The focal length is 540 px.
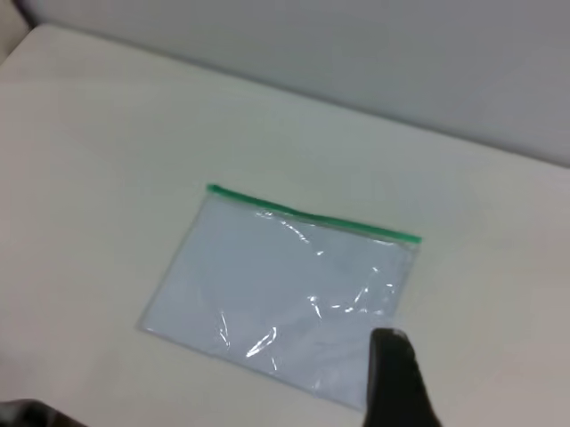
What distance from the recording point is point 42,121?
0.95 meters

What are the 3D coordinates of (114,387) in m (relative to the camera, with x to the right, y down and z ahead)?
(-0.212, 0.217, 0.698)

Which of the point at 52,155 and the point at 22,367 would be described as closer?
the point at 22,367

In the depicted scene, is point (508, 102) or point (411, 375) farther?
point (508, 102)

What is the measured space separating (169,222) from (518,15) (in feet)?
1.72

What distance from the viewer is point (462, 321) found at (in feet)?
2.20

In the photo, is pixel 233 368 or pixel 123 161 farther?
pixel 123 161

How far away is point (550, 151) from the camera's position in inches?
29.85

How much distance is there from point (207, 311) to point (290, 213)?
0.18 meters

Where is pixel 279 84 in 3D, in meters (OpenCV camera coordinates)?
(-0.002, -0.222, 0.901)

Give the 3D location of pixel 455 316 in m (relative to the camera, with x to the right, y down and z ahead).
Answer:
(0.216, 0.121, 0.674)

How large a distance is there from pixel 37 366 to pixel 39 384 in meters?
0.03

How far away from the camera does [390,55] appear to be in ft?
2.40

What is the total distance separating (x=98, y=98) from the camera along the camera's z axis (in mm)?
952

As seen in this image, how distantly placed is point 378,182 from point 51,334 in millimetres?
504

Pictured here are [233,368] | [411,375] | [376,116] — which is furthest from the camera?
[376,116]

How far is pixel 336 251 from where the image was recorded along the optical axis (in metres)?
0.74

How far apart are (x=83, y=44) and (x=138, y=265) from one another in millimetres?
493

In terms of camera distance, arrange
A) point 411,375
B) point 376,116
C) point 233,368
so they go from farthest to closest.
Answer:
point 376,116 → point 233,368 → point 411,375

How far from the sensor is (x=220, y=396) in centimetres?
67.2

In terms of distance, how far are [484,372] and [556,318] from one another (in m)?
0.11

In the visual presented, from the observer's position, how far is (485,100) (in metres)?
0.72

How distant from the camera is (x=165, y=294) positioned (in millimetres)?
751
